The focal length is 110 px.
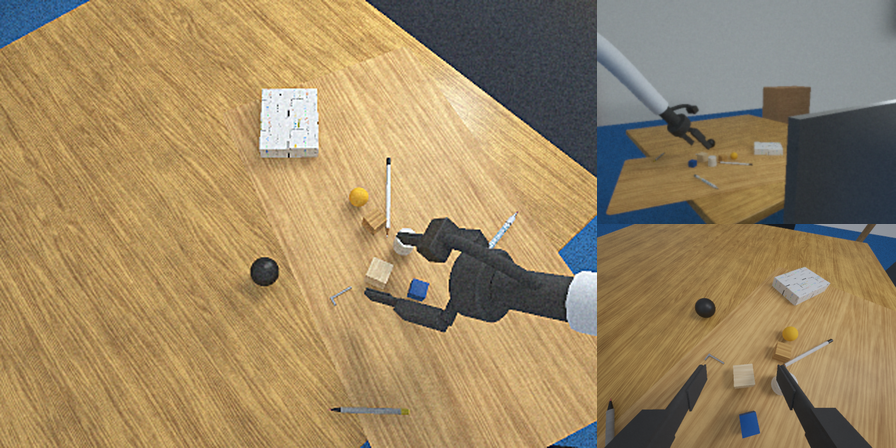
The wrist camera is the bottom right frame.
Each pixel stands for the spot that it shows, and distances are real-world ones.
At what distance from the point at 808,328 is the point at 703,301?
0.237m

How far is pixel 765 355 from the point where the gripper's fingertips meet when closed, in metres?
0.091

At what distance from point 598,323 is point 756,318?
1.110 ft

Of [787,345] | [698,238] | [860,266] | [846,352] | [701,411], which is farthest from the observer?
[698,238]

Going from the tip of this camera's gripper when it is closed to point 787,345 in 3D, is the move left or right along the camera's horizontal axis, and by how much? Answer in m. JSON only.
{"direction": "right", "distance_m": 0.078}

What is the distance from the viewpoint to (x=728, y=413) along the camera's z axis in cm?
16.3

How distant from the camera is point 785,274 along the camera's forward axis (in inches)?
12.31

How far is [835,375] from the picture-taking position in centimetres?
20.0

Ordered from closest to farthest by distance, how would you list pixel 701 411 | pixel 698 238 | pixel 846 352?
pixel 701 411 < pixel 846 352 < pixel 698 238

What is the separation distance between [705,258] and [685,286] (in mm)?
162

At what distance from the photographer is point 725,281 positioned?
328 millimetres

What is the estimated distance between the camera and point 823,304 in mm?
297

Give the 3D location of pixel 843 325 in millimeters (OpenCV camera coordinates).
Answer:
(234, -26, 263)

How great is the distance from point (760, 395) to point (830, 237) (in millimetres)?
822

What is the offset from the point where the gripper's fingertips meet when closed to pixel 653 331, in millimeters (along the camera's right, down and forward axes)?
(-189, -53, 97)

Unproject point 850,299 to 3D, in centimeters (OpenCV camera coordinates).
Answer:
(29.9, -10.7, 31.5)

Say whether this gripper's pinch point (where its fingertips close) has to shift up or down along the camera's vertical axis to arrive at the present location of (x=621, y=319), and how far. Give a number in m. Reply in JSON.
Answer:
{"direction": "up", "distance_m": 0.080}

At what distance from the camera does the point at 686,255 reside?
1.293ft

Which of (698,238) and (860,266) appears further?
(698,238)

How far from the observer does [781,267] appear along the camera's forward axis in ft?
1.258

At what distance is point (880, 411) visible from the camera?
0.174 meters

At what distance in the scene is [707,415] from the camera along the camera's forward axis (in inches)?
6.30

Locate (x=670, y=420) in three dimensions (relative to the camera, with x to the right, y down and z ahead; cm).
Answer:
(-4.7, 5.3, 6.8)

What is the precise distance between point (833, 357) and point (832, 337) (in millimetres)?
51

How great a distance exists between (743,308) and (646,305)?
23.5 cm

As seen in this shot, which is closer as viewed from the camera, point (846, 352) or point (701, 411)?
point (701, 411)
